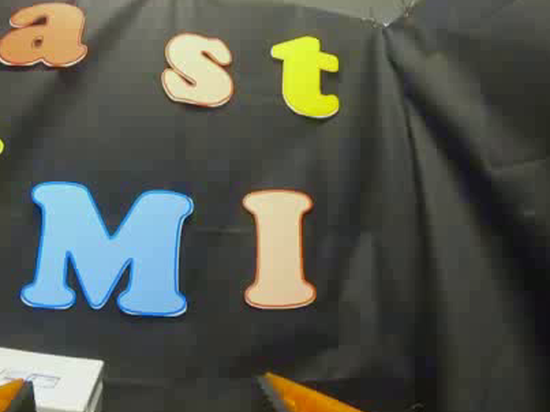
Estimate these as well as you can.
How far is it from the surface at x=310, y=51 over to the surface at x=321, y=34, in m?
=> 0.097 meters
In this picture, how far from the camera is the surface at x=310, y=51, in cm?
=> 119.4 centimeters
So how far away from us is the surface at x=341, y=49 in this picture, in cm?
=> 123.6 centimeters
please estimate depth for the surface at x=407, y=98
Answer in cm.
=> 117.9 centimeters
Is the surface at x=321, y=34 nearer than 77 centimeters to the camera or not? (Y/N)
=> N
